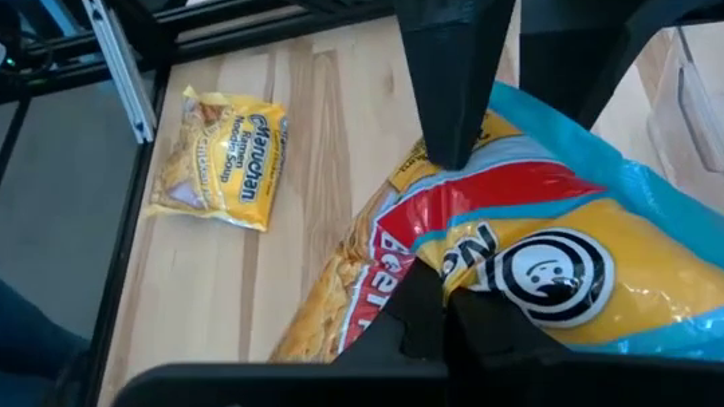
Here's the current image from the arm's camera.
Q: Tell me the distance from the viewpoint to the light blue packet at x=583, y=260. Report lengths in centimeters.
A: ~7.8 centimeters
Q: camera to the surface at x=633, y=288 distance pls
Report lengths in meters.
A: ~0.073 meters
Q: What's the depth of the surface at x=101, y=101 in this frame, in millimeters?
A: ~567 millimeters
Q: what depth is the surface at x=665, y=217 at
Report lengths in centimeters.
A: ~8.4 centimeters
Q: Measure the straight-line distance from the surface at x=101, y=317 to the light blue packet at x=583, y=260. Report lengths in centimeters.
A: ~45.2 centimeters
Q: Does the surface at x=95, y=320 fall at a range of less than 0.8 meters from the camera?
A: yes
